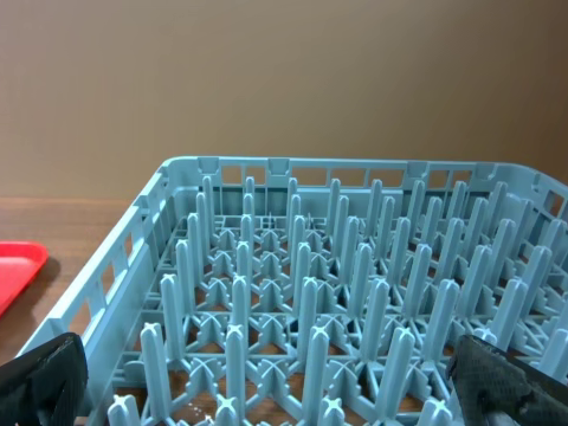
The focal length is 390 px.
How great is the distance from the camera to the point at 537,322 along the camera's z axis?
38.1 cm

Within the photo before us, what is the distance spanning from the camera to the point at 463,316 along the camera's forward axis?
375mm

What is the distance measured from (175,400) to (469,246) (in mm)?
383

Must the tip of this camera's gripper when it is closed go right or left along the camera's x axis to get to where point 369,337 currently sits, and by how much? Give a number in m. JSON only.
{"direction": "right", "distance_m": 0.072}

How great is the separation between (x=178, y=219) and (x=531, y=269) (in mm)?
402

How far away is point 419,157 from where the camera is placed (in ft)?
2.040

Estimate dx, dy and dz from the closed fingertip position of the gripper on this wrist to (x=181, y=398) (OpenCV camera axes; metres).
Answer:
(-0.068, 0.096, 0.172)

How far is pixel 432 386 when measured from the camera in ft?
0.990

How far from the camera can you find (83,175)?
601 mm

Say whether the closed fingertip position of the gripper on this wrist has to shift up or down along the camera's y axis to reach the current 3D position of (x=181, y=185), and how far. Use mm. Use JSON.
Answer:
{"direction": "up", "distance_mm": 71}

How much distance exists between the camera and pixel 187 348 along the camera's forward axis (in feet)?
1.021

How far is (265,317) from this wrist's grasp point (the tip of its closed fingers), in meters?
0.253

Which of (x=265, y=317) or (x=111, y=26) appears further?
(x=111, y=26)

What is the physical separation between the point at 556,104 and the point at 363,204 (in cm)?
36.0

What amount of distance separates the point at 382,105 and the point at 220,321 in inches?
16.23

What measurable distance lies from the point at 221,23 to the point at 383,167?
299 mm

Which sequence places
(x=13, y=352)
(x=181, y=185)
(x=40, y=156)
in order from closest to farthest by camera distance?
(x=13, y=352) < (x=181, y=185) < (x=40, y=156)

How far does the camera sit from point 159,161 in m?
0.599

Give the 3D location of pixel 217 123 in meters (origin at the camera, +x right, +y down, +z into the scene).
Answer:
(-0.102, -0.136, 0.582)

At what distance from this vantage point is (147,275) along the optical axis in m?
0.376

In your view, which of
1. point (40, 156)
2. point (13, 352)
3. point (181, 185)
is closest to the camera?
point (13, 352)

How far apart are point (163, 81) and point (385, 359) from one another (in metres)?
0.468

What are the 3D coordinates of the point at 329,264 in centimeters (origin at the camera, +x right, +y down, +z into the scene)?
(5.2, 5.9, 44.7)

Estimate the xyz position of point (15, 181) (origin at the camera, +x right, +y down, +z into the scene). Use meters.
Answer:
(-0.433, -0.051, 0.599)

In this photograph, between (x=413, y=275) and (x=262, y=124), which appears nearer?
(x=413, y=275)

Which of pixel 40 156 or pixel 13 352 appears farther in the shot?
pixel 40 156

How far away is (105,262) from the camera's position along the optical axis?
0.936 ft
